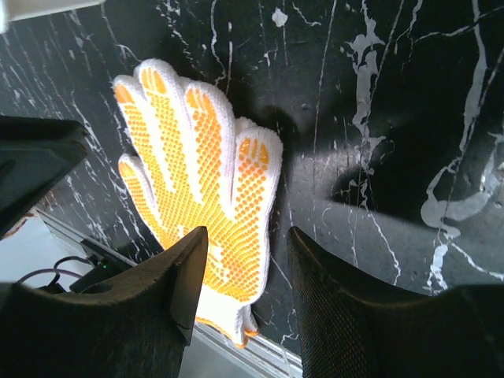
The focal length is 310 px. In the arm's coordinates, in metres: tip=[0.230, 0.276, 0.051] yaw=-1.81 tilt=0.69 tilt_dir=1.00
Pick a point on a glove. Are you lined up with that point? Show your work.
Glove: at (207, 167)
Spot straight below the gripper: (288, 196)
Offset right in the picture ≈ -0.045 m
Offset up in the picture ≈ 0.010 m
Picture right, in the arm's axes = (cos(yaw), sin(yaw)) = (cos(-1.81), sin(-1.81)) = (-0.237, -0.972)
Picture up, in the arm's axes = (-sin(yaw), cos(yaw)) = (0.972, -0.237)
Move = offset right × picture right + offset up × picture up = -0.045 × (-0.237, -0.972) + 0.010 × (0.972, -0.237) = (0.020, 0.041) m
Goal = tip + move = (0.230, 0.276) + (0.020, 0.041) = (0.250, 0.317) m
Length of the move = √(0.020² + 0.041²) = 0.046 m
Lined up (within 0.02 m)? 0.046 ≥ 0.02, so no
